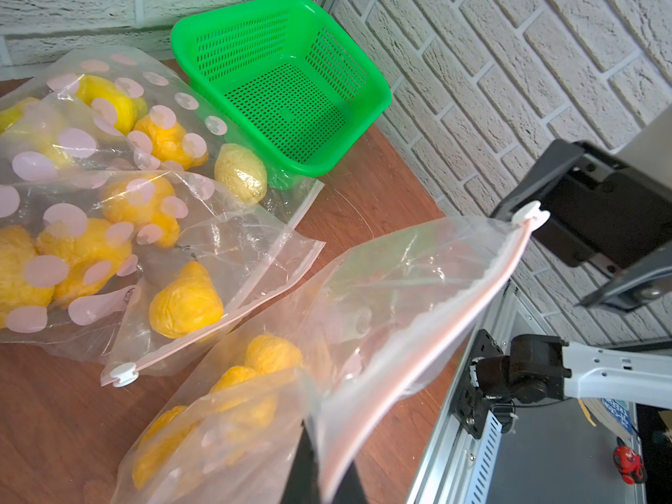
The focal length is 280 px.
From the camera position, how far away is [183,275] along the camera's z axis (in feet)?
0.936

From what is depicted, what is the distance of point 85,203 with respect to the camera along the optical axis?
0.781ft

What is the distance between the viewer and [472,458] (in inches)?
17.92

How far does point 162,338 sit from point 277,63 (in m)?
0.551

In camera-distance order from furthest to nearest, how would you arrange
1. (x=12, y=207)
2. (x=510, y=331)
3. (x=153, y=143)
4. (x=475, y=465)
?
1. (x=510, y=331)
2. (x=475, y=465)
3. (x=153, y=143)
4. (x=12, y=207)

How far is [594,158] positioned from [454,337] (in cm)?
18.8

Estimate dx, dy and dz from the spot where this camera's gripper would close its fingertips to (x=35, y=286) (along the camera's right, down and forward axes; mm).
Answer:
(-229, -28, 113)

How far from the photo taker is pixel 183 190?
0.941 ft

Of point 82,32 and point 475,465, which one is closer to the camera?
point 82,32

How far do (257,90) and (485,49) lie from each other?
1.417ft

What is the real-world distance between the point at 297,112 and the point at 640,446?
107.0cm

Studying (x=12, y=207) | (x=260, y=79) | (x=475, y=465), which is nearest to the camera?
(x=12, y=207)

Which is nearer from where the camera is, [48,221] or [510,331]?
[48,221]

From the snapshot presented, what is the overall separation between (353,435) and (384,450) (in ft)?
1.274

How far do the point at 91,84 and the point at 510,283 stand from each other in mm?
855

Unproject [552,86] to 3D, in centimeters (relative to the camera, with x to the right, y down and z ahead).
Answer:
(38.1, -27.4, 52.2)

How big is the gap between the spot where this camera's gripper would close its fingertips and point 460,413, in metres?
0.478

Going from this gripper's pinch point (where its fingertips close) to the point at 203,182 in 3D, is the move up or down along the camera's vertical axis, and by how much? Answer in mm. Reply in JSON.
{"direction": "up", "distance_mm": 122}

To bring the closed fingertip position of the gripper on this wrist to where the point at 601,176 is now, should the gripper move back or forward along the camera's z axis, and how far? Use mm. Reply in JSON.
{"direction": "forward", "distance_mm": 100}

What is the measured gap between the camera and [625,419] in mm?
687

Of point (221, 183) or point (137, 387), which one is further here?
point (221, 183)

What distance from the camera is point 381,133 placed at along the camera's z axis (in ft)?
2.253

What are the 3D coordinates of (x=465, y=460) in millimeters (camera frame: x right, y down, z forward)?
(207, 312, 451)

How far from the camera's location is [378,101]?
22.77 inches

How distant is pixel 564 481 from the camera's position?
0.549m

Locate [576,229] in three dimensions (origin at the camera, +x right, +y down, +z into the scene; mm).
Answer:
(173, -15, 211)

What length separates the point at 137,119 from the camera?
1.032ft
